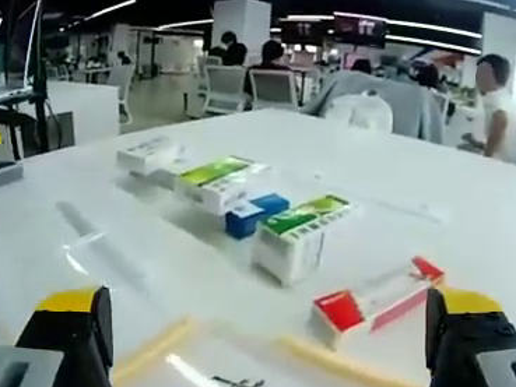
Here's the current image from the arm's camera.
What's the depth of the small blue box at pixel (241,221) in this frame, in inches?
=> 13.3 inches
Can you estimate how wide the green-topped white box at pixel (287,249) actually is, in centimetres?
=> 5.8 centimetres
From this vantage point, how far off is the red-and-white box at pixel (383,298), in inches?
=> 8.8 inches
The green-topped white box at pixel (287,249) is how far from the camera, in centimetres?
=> 25.7 centimetres
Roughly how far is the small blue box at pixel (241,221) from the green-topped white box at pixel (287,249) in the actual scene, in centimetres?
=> 9.5 centimetres
